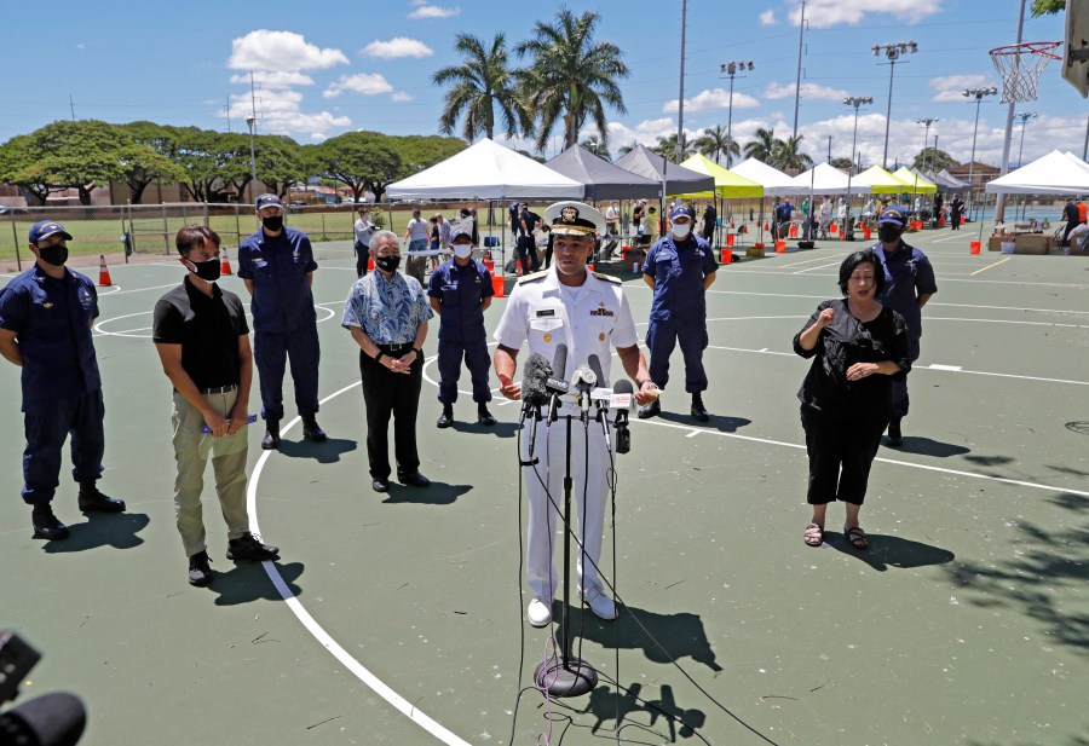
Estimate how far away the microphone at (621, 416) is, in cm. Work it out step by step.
Opposite edges: (622, 379), (622, 454)
Real span across the line of sight: about 32.0 cm
Apparent span = 454 - 379 = 75 px
Focal length: about 780 px
Distance = focal length * real span / apparent span = 780 * 32.0 / 75 = 332.8 cm
